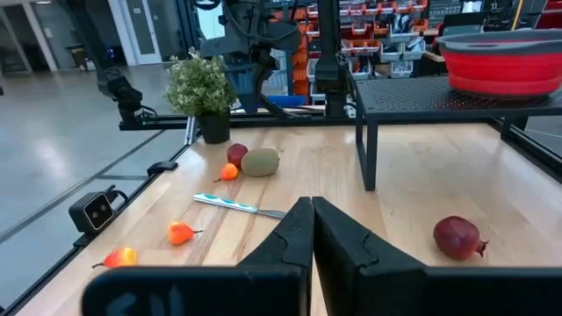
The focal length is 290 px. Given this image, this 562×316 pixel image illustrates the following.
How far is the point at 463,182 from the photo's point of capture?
1.557 feet

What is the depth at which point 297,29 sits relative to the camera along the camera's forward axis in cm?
40.2

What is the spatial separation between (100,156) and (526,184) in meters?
3.364

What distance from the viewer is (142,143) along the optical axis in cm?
295.5

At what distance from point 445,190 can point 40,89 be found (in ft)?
23.051

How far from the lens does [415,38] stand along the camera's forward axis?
215.5 cm

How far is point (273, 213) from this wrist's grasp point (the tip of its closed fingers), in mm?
336

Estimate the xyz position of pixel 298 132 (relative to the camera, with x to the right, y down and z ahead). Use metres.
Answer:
(0.039, -0.071, 0.737)

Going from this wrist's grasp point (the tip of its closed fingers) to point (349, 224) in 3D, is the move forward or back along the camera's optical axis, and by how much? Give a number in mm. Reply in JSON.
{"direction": "back", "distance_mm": 30}

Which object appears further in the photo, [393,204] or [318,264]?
[393,204]

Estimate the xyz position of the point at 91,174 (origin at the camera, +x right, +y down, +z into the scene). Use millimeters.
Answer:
(-1760, 137, 2582)

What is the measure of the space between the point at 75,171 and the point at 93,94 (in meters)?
3.617

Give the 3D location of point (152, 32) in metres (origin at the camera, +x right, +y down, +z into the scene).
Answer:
(-2.516, -2.436, 5.406)

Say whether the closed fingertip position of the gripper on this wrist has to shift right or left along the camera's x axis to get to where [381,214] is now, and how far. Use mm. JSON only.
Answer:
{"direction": "right", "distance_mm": 135}

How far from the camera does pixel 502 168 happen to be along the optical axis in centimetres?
50.3

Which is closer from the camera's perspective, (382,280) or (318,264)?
(382,280)

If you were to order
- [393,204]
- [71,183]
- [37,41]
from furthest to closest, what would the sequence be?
[37,41]
[71,183]
[393,204]

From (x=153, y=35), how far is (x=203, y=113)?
5800 mm

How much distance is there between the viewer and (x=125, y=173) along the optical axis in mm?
2553

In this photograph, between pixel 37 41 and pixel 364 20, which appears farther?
pixel 37 41

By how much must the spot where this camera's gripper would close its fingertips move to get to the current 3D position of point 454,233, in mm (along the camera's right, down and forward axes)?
(185, 66, 211)

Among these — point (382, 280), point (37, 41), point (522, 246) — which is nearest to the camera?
point (382, 280)

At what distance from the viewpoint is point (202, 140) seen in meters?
0.746

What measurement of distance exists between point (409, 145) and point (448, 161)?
96 millimetres

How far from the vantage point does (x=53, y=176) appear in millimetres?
2583

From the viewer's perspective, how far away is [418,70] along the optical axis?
226.3 centimetres

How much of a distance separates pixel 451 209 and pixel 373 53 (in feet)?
7.197
